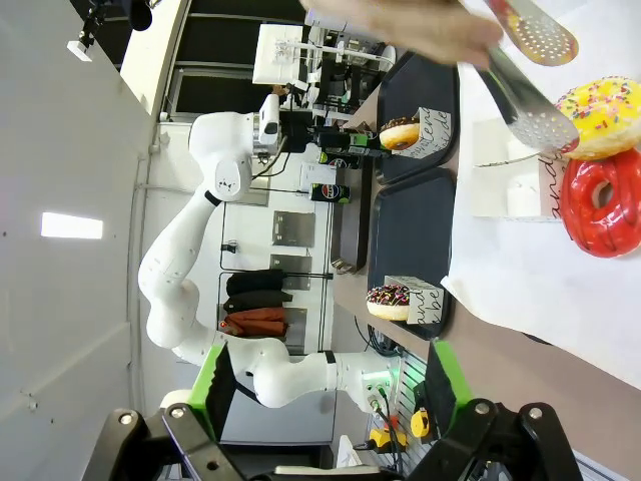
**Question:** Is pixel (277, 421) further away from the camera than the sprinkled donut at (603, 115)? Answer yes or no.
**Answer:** yes

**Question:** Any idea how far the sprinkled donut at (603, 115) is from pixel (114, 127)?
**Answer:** 350.0 centimeters

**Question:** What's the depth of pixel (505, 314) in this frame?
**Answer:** 32.6 centimeters

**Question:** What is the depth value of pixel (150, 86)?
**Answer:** 349.1 centimeters

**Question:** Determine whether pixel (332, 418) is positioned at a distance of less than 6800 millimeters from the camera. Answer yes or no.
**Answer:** yes

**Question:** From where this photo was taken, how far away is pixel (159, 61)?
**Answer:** 348.8 centimeters

